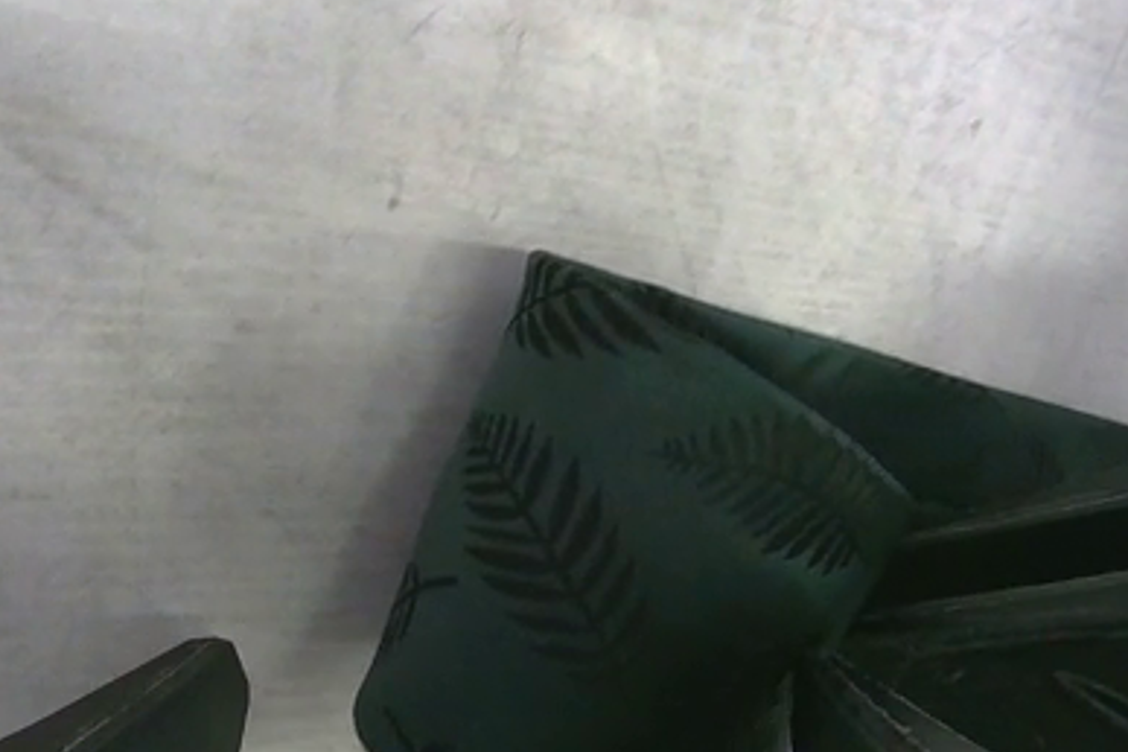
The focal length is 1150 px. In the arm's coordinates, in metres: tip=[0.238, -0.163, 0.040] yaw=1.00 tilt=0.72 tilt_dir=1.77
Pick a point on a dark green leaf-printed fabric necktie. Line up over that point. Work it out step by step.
Dark green leaf-printed fabric necktie: pixel (683, 485)
Where the gripper would land: (512, 675)
Offset right in the image ≈ 0.016 m
Offset up in the image ≈ 0.027 m
Image right, in the arm's axes = (cos(yaw), sin(yaw)) = (cos(1.00), sin(1.00)) = (0.540, 0.841)
Image up, in the arm's axes = (-sin(yaw), cos(yaw)) = (-0.841, 0.540)
Move = offset right · image right + offset up · image up = 0.016 · (0.540, 0.841) + 0.027 · (-0.841, 0.540) = (-0.014, 0.028) m
Goal = tip + move = (0.238, -0.163) + (-0.014, 0.028) = (0.224, -0.135) m
Length of the move = √((-0.014)² + 0.028²) = 0.031 m
Already lined up (within 0.02 m)? 0.031 ≥ 0.02, so no
